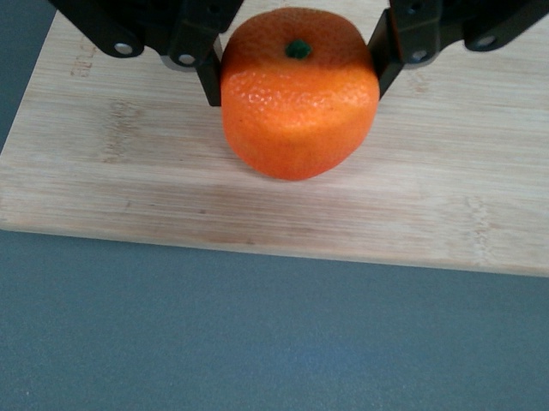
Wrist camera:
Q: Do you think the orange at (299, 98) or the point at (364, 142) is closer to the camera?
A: the orange at (299, 98)
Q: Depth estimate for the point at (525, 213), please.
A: around 164 mm
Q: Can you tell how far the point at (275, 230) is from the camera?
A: around 157 mm
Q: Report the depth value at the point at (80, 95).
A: around 176 mm
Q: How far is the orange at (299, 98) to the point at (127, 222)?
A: around 97 mm
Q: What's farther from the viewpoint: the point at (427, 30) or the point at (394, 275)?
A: the point at (394, 275)
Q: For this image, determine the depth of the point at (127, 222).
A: around 155 mm
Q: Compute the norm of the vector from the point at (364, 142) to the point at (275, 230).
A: around 67 mm
